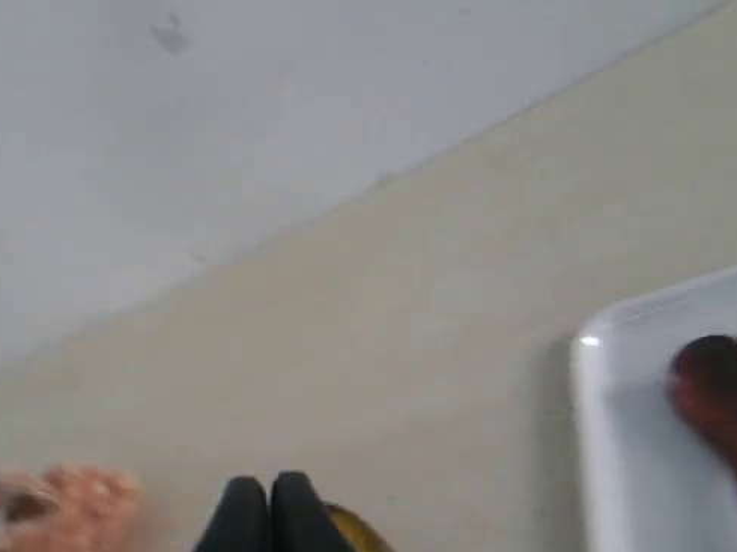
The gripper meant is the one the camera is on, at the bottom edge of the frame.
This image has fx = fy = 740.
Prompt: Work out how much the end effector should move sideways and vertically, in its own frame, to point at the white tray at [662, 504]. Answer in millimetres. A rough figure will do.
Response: It's 196 millimetres to the right and 134 millimetres down in the gripper's frame.

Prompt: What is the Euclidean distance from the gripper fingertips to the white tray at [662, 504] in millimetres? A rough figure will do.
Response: I'd put it at 313 millimetres.

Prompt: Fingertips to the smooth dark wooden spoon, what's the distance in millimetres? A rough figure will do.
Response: Looks like 340 millimetres.

